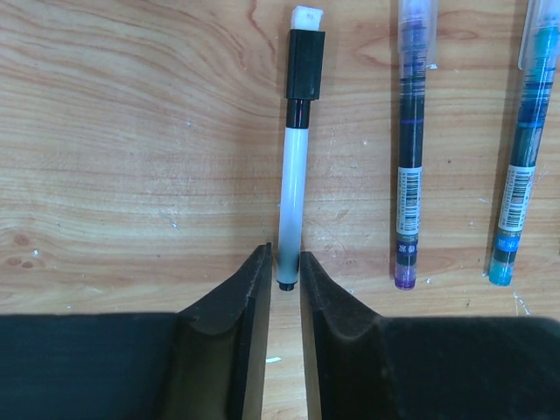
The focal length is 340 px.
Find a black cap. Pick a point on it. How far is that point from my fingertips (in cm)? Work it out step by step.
Where the fingertips would meet: at (283, 255), depth: about 14.9 cm
Black cap: at (306, 43), depth: about 12.1 cm
Forward = object depth - fingertip depth = 12.1 - 14.9 = -2.8 cm
Right of the fingertips: about 0.8 cm
Down from the fingertips: about -7.9 cm
Total distance = sqrt(forward^2 + right^2 + down^2) = sqrt((-2.8)^2 + 0.8^2 + (-7.9)^2) = 8.4 cm
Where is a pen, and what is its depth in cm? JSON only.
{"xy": [539, 43], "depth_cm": 12.7}
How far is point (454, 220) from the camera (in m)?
0.16
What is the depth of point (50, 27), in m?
0.12
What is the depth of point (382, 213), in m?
0.15
